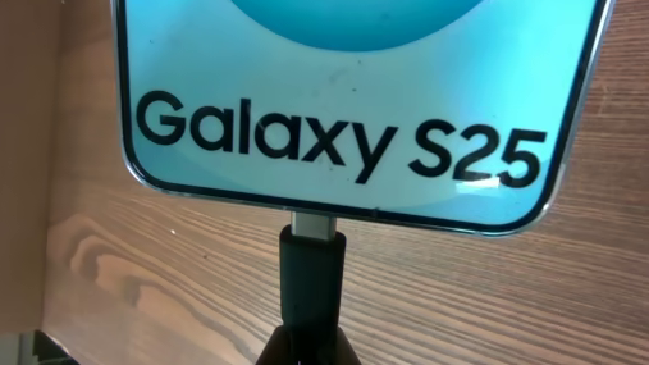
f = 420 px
**Estimate the camera's range to the surface at (74,0). Measure in cm.**
69.1 cm

**From the camera's point of view, which is nearer: the surface at (513,246) or the surface at (384,202)?**
the surface at (384,202)

**Range to the surface at (109,181) in cm?**
59.8 cm

**As seen in the photo, which lies farther from the camera: the surface at (391,45) or the surface at (624,23)?**
the surface at (624,23)

**Does the surface at (511,287) fall at a range of less than 10 cm from the camera?**
nope

**What distance separates the surface at (624,23) from the surface at (513,246) in cm?**
14.3 cm

